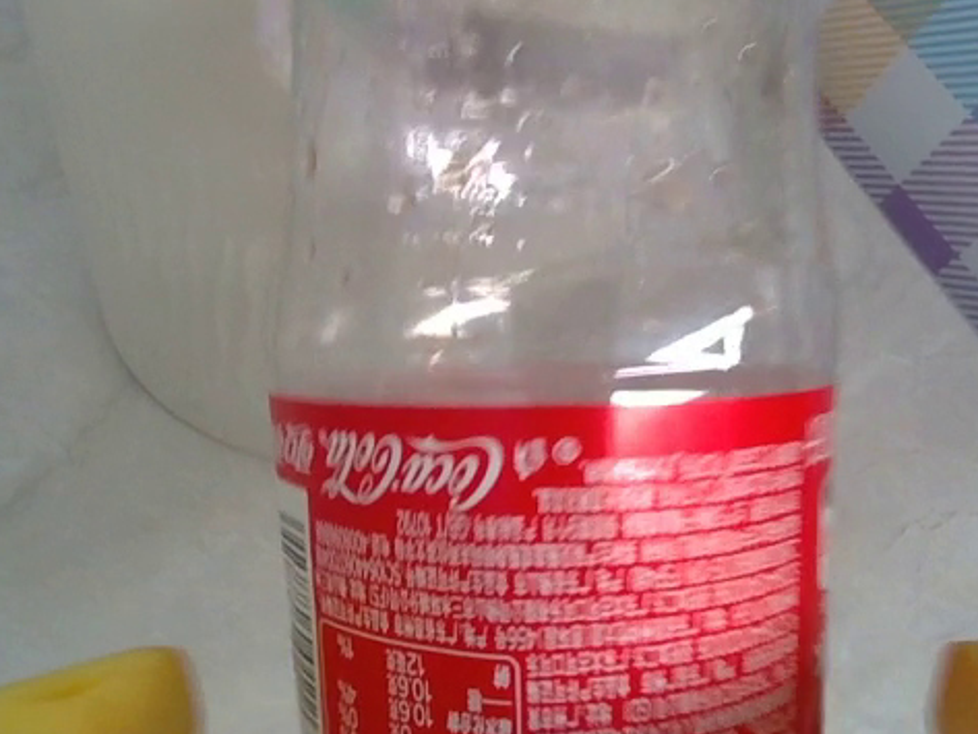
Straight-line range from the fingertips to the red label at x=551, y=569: 0.028 m.
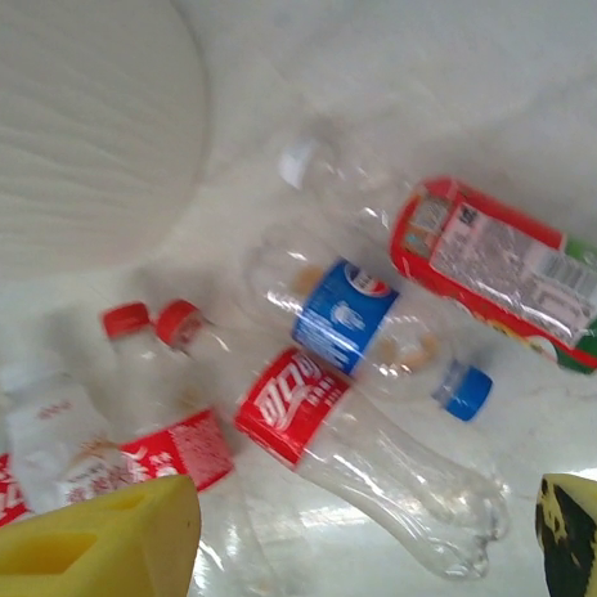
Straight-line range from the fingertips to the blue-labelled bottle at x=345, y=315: 0.183 m.
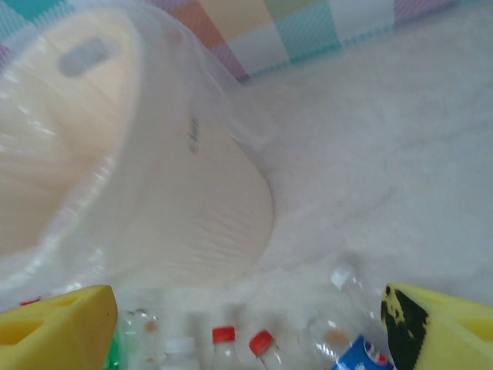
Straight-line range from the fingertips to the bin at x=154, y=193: 0.149 m.
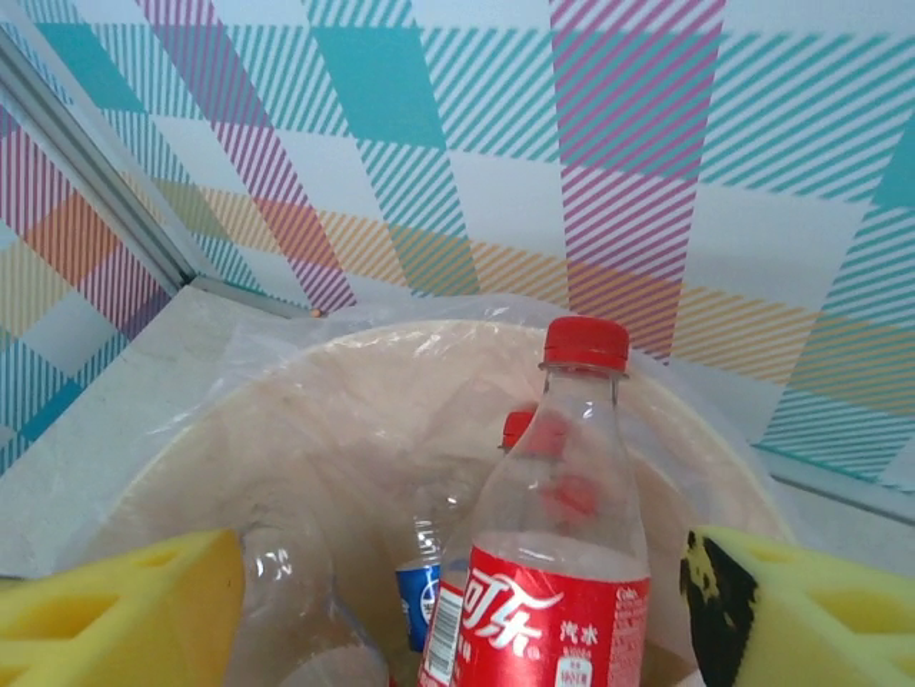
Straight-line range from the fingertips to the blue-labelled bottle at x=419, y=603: 0.218 m.
